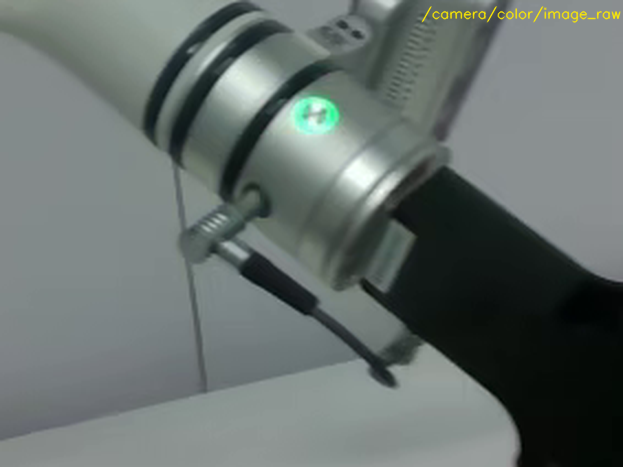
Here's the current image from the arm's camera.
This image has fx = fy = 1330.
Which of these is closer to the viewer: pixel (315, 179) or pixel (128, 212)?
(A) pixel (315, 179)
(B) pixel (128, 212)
A
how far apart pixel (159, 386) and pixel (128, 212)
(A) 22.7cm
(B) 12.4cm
B
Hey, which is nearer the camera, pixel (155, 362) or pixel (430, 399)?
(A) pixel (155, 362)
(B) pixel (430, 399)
B
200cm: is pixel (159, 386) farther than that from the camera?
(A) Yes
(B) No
B
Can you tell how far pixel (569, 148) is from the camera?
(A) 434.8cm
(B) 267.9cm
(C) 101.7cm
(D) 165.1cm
C
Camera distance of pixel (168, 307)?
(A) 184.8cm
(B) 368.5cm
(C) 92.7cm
C
